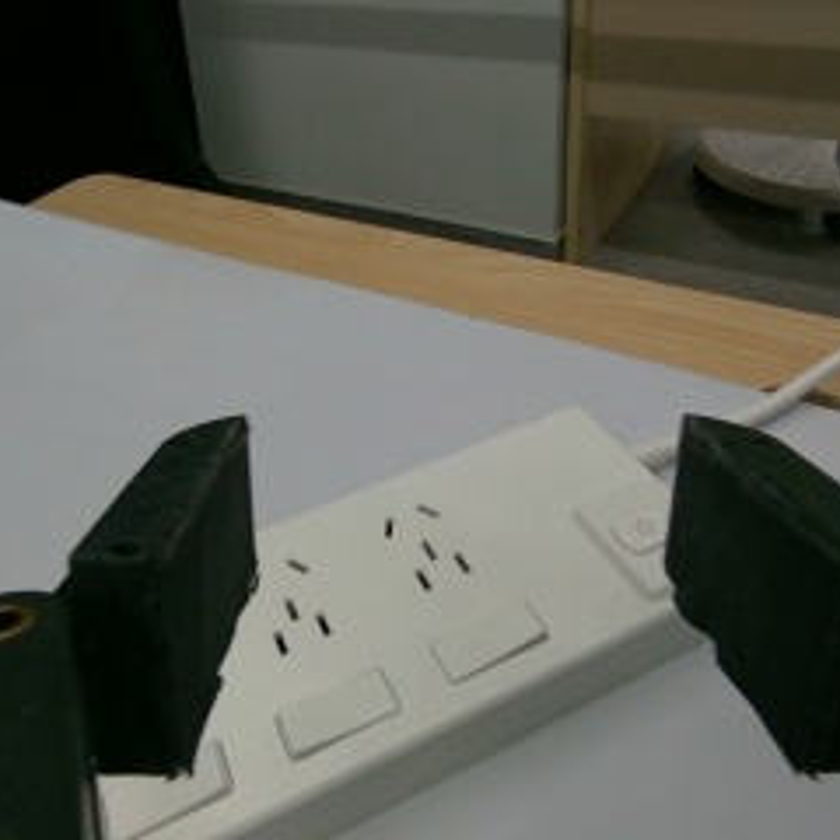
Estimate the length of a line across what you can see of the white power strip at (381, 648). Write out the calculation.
Physical size ≈ 8.6 cm
Endpoints: (312, 511), (444, 774)
Size in pixels = √((444 - 312)² + (774 - 511)²) = 294 px
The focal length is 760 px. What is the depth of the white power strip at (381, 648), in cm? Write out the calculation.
Distance = focal length × physical size / size in pixels = 760 × 8.6 / 294 = 22.2 cm
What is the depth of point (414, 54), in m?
1.398
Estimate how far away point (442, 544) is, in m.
0.227
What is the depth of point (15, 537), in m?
0.284
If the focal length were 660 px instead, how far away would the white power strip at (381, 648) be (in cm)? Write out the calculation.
Distance = focal length × physical size / size in pixels = 660 × 8.6 / 294 = 19.3 cm
